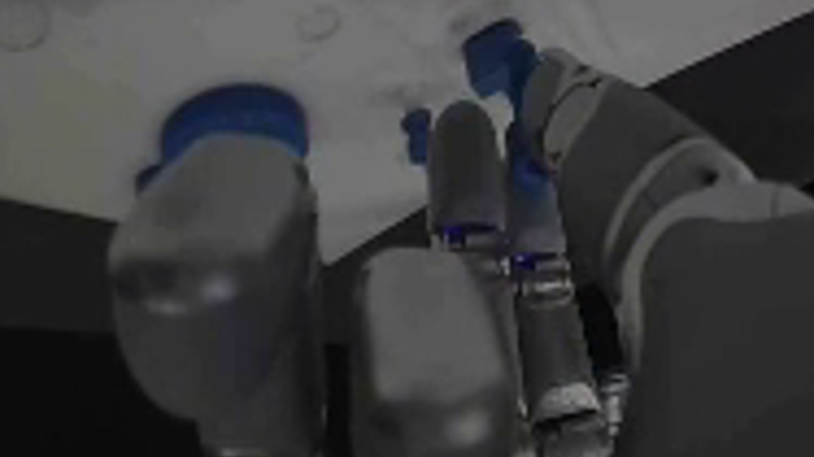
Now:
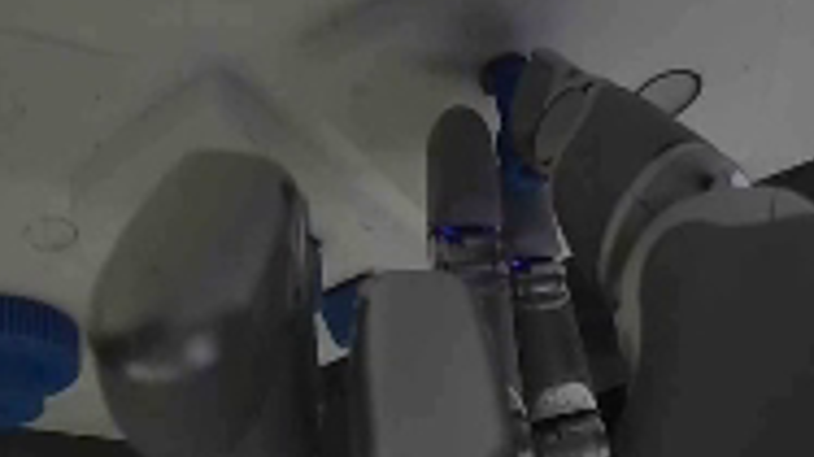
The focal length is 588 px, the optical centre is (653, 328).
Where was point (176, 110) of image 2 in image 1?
out of view
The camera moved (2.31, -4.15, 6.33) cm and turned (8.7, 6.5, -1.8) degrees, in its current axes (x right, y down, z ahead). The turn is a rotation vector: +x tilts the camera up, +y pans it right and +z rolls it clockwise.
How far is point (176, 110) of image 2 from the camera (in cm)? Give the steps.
Match in image 1: out of view, so can't triangulate
Depth ≈ 9.3 cm
